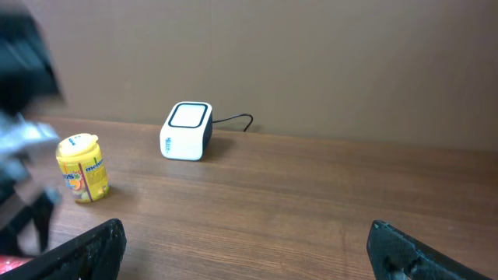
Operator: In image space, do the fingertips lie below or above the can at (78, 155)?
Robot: below
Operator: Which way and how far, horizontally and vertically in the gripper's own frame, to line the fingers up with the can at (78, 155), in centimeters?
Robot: left by 24 cm / down by 10 cm
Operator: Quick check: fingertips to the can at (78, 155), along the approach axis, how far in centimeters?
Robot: 25 cm
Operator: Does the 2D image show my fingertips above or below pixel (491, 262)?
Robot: above
